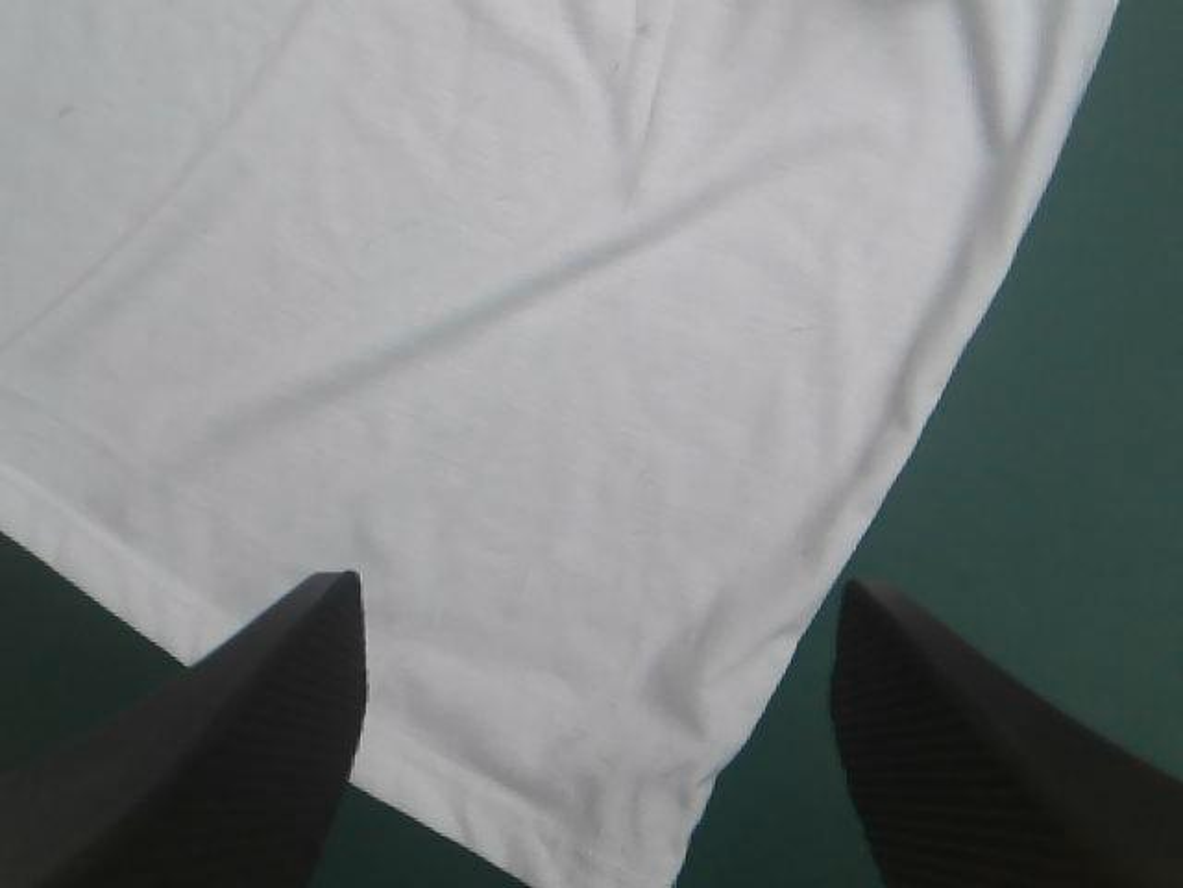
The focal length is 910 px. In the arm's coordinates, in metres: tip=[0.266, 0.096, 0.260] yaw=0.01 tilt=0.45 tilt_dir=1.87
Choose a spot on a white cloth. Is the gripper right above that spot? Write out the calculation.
White cloth: at (557, 319)
Spot straight below the gripper: (664, 536)
Gap right in the picture ~ -0.036 m
Gap up in the picture ~ 0.071 m
Picture right, in the arm's axes = (cos(yaw), sin(yaw)) = (cos(0.01), sin(0.01)) = (1.000, 0.010)
Picture up, in the arm's axes = (-sin(yaw), cos(yaw)) = (-0.010, 1.000)
Move = gap right * picture right + gap up * picture up = -0.036 * (1.000, 0.010) + 0.071 * (-0.010, 1.000) = (-0.037, 0.071) m
Target = tip + move = (0.266, 0.096) + (-0.037, 0.071) = (0.229, 0.167) m
Length of the move = sqrt((-0.037)**2 + 0.071**2) = 0.080 m
Lined up (within 0.02 m)? 0.080 >= 0.02, so no
